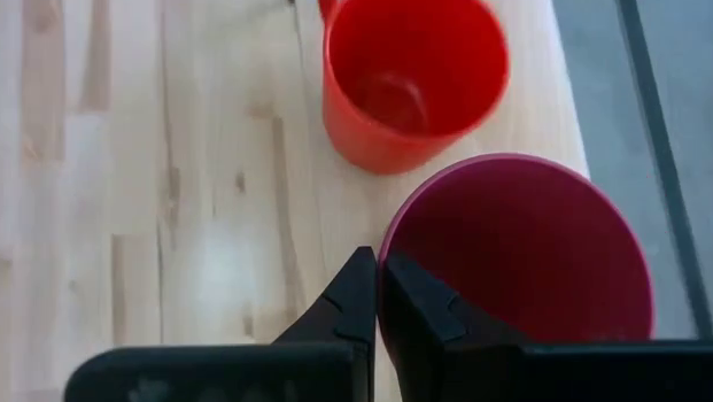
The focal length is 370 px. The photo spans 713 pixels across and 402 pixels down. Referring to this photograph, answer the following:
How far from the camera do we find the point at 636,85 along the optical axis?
140.9 centimetres

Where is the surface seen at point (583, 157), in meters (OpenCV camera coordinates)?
(0.165, -0.031, 0.271)

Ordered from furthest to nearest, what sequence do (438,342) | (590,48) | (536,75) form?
(590,48) → (536,75) → (438,342)

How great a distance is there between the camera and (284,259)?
1.247 feet

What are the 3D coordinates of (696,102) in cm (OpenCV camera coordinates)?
(128.8, -37.2, 142.3)

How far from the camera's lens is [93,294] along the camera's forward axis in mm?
352

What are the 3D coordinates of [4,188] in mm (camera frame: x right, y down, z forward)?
(-345, -12, 356)

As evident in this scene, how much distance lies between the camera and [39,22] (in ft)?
1.258

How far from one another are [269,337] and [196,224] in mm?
134

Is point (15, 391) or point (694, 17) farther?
point (694, 17)

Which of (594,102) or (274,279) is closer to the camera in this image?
(274,279)

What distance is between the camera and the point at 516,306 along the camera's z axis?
14.3cm

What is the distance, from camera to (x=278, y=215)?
1.266 ft

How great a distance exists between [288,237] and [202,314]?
0.112 meters

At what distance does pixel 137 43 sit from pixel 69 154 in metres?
0.136

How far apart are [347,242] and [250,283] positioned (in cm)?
17.4

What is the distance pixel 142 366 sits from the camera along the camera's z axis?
34 millimetres

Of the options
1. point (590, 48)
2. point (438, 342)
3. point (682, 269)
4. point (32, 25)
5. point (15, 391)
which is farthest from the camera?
point (590, 48)

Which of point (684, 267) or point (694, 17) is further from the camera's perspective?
point (694, 17)

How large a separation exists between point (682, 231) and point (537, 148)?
1496mm

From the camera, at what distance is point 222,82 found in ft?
1.308

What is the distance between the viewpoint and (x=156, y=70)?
0.392m

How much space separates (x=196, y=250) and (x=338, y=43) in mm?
271
